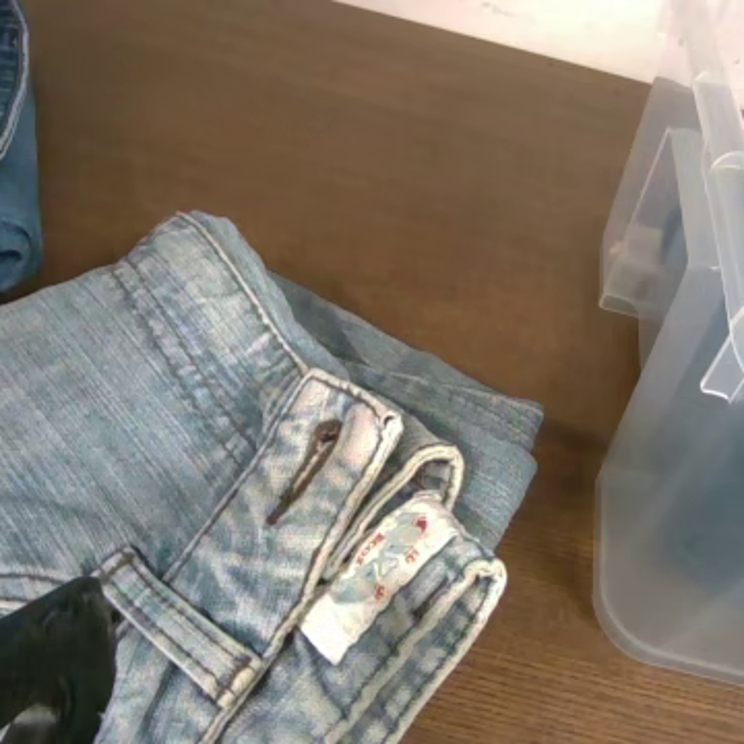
Determine the axial distance between the fingertips and the light denim located at 73,443.
Options: 3.6 inches | 6.4 inches
3.6 inches
Left or right of the gripper: the light denim located at 73,443?
Options: right | left
left
